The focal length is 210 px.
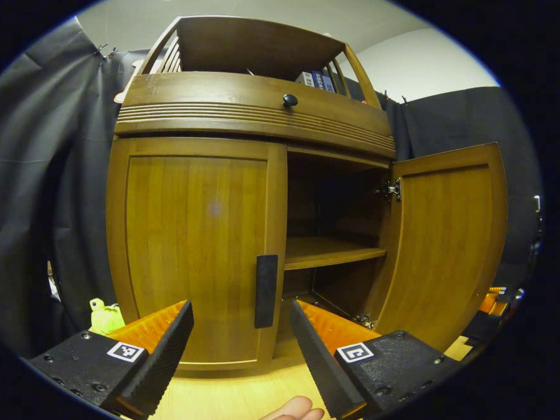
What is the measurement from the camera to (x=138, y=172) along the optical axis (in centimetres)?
21.9

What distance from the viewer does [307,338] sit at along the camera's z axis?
10.0 centimetres

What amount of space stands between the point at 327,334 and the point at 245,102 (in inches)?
13.58

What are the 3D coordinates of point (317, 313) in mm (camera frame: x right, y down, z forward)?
(30, 82, 124)

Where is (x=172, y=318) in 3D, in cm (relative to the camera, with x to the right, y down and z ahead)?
(-6.7, 8.2, 10.1)

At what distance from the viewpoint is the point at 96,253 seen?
1.438 feet

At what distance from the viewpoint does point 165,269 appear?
0.233m

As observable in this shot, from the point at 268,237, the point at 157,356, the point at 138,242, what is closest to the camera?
the point at 157,356

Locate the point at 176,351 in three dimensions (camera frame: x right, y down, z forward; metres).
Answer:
(-0.056, 0.097, 0.079)

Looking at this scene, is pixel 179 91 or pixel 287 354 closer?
pixel 179 91

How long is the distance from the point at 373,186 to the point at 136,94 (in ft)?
1.805

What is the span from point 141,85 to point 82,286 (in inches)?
25.48

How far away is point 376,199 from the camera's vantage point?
1.527ft

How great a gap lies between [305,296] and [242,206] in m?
0.569

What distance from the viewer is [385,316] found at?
0.377 meters

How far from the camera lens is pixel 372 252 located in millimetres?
404

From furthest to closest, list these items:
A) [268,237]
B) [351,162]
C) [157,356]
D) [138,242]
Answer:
[351,162], [268,237], [138,242], [157,356]

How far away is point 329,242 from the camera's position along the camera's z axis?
0.527 meters

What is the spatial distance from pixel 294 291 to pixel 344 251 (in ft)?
1.342

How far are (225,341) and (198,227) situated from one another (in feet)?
0.753

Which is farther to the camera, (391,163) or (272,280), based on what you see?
(391,163)

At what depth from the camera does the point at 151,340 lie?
69 millimetres

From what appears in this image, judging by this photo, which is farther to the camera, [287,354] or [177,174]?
[287,354]
